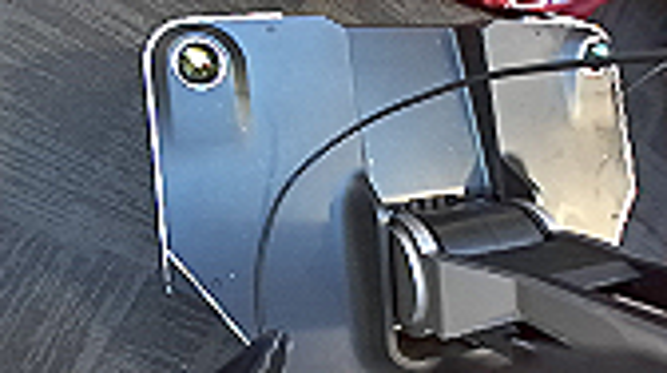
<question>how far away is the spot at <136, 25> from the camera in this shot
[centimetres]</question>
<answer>approx. 63.9 cm</answer>
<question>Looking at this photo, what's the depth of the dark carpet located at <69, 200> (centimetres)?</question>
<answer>approx. 63.4 cm</answer>
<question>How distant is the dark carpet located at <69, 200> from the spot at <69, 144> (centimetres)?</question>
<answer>approx. 9.9 cm</answer>
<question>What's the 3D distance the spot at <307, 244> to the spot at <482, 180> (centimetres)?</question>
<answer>approx. 25.2 cm</answer>
